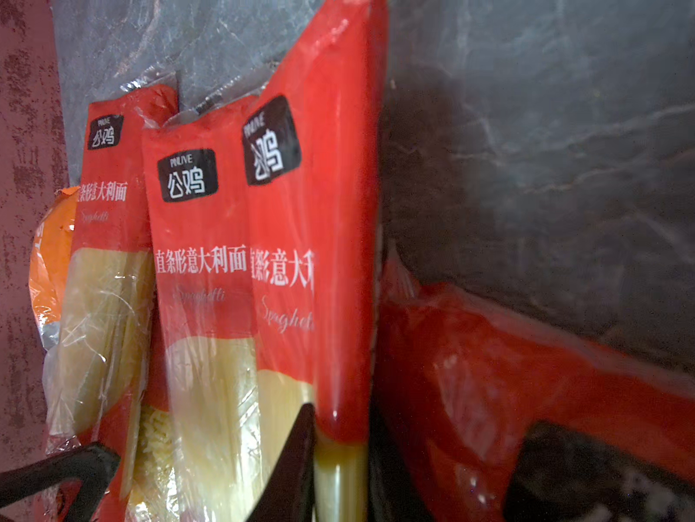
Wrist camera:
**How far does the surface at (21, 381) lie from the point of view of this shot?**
around 43.7 cm

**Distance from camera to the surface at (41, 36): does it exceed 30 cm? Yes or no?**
yes

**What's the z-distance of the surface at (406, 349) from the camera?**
around 8.6 cm

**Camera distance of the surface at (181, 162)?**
around 13.8 cm

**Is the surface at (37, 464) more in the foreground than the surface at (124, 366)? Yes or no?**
yes

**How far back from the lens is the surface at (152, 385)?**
around 18.8 cm

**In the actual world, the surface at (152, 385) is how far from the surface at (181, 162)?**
around 13.9 cm

